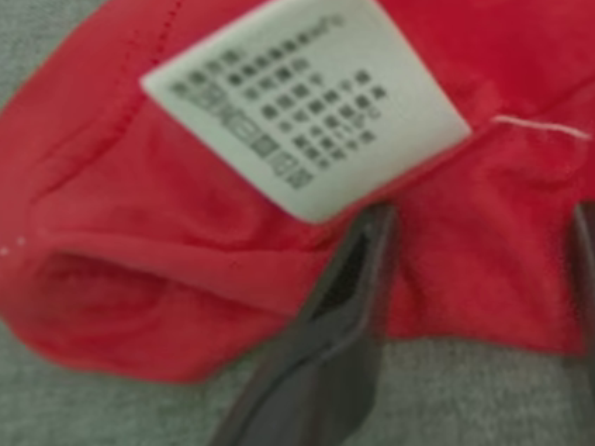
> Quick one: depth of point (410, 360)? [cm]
Close to 10.0 centimetres.
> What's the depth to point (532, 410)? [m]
0.091 metres.
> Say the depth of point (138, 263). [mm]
Roughly 103 millimetres from the viewpoint.
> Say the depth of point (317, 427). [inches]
3.0 inches.
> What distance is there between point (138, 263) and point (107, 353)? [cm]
Best guess: 1.4 centimetres.
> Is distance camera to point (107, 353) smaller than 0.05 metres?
No
